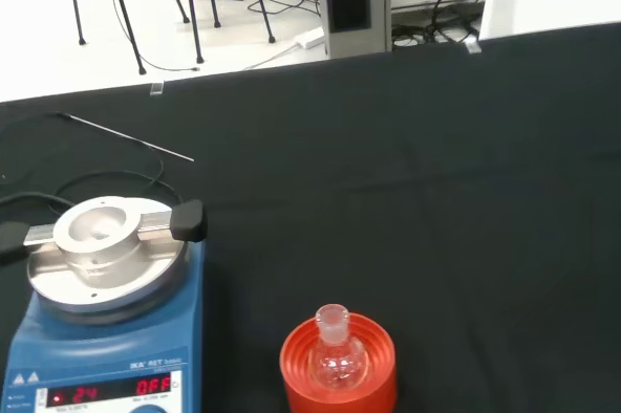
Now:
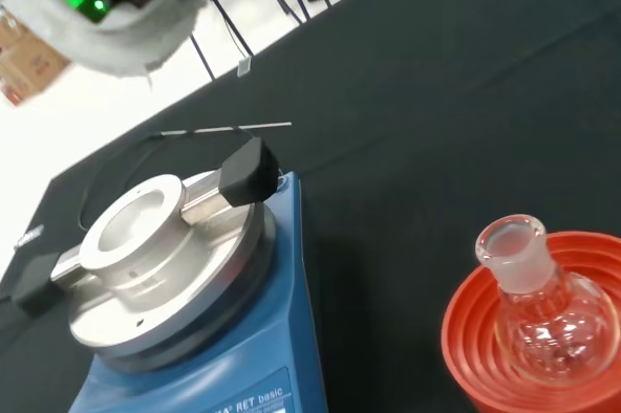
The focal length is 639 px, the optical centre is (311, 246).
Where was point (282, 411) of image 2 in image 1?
[179, 371]
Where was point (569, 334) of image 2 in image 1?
[343, 367]
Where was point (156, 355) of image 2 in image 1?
[95, 317]
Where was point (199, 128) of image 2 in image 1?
[104, 126]
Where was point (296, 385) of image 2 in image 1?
[191, 358]
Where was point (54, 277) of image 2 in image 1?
[26, 243]
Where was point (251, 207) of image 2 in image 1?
[184, 242]
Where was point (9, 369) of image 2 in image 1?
out of view
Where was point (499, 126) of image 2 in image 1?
[336, 226]
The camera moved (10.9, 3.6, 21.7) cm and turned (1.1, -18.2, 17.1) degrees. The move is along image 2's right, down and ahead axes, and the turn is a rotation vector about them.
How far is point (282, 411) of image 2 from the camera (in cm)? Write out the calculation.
In image 1: (179, 371)
Lens distortion: small
With the camera's turn undone = (179, 371) rotated by (-1.1, 18.2, -17.1) degrees = (425, 386)
Disparity in x = 425 - 282 = 143 px
Pixels from centre = 425 - 311 = 114 px
Depth = (focal length * move right - pixels from centre * move ahead) / disparity = (639 * 10.9 - 114 * 21.7) / 143 = (6965.1 - 2473.8) / 143 = 4491.3 / 143 = 31.4 cm
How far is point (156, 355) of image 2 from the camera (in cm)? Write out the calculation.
In image 1: (95, 317)
Lens distortion: small
With the camera's turn undone = (95, 317) rotated by (-1.1, 18.2, -17.1) degrees = (333, 354)
Disparity in x = 333 - 156 = 177 px
Pixels from centre = 333 - 311 = 22 px
Depth = (focal length * move right - pixels from centre * move ahead) / disparity = (639 * 10.9 - 22 * 21.7) / 177 = (6965.1 - 477.4) / 177 = 6487.7 / 177 = 36.7 cm
